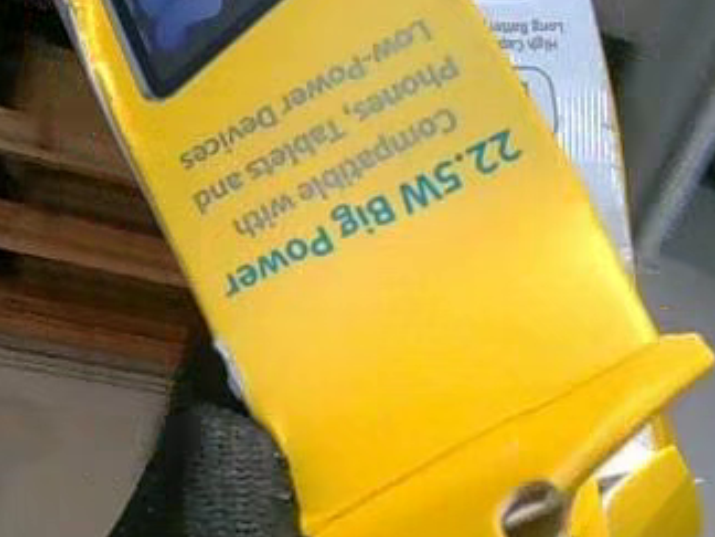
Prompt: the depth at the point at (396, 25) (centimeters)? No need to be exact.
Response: I'd estimate 8 centimeters.

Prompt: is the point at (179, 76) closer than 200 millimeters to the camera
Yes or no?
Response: Yes

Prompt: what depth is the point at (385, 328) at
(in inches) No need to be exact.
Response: Maybe 3 inches.

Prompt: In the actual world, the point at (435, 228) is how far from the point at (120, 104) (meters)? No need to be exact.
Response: 0.03 meters

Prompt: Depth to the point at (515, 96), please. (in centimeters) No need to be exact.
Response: Its depth is about 8 centimeters.

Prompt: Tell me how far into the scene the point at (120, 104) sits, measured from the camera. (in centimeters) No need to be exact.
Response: Estimated at 9 centimeters.

